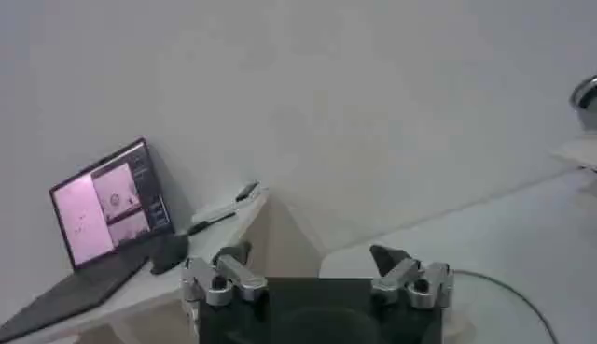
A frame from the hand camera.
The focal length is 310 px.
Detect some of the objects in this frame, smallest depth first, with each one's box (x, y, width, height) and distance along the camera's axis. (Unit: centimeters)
1. black computer mouse: [151, 236, 37, 39], 54.9 cm
2. black laptop: [0, 138, 174, 205], 83.2 cm

